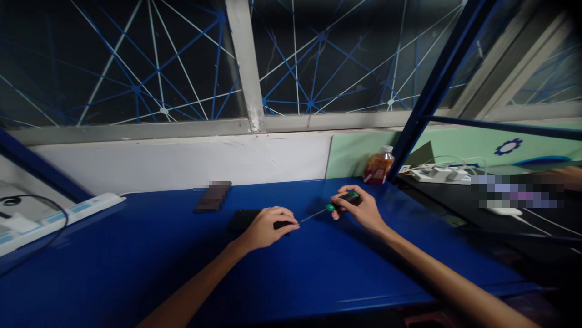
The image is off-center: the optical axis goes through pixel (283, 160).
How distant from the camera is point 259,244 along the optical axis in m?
0.26

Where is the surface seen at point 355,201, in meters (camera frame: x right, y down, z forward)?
(0.155, 0.116, 0.301)

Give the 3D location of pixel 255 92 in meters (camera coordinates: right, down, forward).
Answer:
(-0.082, -0.265, 0.417)

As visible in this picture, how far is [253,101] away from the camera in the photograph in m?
0.43

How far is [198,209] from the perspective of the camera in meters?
0.41

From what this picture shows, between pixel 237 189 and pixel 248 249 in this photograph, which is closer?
pixel 248 249

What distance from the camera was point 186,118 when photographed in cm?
46.2

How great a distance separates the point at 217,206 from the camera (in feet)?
1.36

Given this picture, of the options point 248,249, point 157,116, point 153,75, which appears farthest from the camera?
point 157,116

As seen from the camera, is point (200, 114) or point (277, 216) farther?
point (200, 114)

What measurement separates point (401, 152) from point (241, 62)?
2.006 ft

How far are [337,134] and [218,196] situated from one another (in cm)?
46.3

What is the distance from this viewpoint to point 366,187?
0.51 m

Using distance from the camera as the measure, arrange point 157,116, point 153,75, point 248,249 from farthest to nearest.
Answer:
point 157,116 → point 153,75 → point 248,249

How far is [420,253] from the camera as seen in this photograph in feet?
0.76

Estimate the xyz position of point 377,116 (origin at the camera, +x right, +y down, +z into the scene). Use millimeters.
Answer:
(368, -225, 547)

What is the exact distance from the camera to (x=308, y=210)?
1.350ft

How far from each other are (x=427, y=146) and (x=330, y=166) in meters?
0.80

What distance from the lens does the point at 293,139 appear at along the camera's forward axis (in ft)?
1.49

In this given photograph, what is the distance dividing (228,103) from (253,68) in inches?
5.77

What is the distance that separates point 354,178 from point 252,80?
572mm

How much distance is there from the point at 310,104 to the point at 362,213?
1.511 feet
